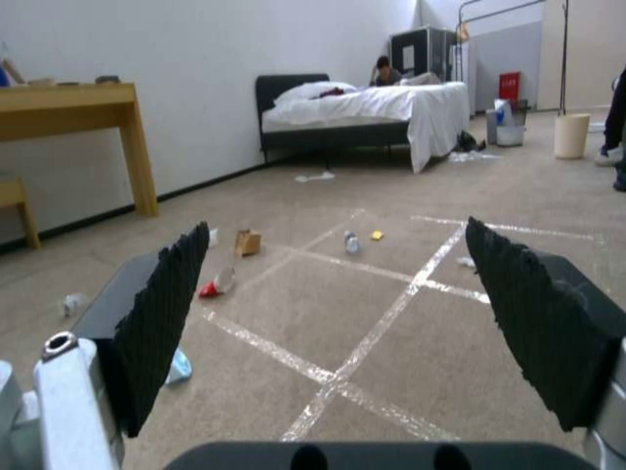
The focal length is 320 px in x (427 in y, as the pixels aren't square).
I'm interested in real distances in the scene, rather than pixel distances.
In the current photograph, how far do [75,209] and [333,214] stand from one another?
208.9 cm

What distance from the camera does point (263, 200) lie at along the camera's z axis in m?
2.600

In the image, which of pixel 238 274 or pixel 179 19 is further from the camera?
pixel 179 19

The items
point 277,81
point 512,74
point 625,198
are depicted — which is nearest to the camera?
point 625,198

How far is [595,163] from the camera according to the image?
2.296 meters

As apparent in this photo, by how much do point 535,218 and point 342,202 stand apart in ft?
3.690

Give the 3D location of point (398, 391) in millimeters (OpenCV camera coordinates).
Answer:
(203, 282, 764)

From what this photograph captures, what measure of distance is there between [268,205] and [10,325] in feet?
4.939

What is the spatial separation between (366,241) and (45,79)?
7.375ft

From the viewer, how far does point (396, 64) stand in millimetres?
6011

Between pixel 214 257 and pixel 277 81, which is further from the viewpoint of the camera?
pixel 277 81

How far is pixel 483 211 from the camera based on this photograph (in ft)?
5.675

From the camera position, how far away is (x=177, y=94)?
3.062 meters

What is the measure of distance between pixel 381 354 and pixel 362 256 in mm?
591

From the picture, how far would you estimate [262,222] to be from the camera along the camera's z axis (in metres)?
2.080

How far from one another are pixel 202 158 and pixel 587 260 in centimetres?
313.2

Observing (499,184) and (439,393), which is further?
(499,184)

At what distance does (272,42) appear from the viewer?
12.926ft

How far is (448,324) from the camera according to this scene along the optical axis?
3.124ft

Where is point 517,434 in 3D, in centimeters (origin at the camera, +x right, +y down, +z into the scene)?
(41.2, 30.0, 63.7)

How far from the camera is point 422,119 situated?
8.661 ft

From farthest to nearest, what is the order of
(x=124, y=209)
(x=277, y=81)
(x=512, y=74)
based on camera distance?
(x=512, y=74) > (x=277, y=81) > (x=124, y=209)

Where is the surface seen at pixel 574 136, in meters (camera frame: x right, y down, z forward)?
(2.018, -0.580, 2.442)
